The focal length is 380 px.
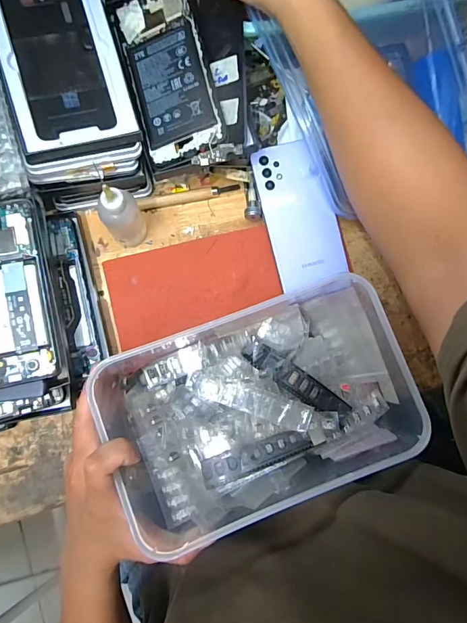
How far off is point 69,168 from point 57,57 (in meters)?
0.092

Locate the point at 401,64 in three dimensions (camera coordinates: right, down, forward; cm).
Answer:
(19.1, -28.0, 43.1)

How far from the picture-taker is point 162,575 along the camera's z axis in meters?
0.461

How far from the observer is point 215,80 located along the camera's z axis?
1.154ft

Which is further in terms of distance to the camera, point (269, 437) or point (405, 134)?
point (269, 437)

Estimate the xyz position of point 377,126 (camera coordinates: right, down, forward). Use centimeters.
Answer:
(11.2, -14.4, 29.6)

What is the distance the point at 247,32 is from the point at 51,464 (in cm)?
45.1

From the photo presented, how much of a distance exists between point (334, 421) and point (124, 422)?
19.1cm

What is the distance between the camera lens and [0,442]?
14.55 inches

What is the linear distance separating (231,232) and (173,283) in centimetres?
8.2

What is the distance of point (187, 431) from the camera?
34.6 cm

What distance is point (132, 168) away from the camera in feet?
1.193

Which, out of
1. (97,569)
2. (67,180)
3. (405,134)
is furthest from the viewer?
(67,180)

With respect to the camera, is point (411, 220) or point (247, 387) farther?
point (247, 387)

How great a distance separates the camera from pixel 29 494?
1.202ft

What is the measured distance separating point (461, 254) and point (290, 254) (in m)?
0.158

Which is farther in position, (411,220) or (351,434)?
(351,434)

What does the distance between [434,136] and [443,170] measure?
2.8 cm

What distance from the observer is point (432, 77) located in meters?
0.372

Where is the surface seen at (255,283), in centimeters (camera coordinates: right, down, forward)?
(2.4, -2.9, 40.3)

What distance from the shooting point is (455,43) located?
34.4 cm

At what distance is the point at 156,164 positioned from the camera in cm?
35.3

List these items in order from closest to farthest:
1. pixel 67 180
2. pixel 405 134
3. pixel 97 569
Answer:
1. pixel 405 134
2. pixel 97 569
3. pixel 67 180
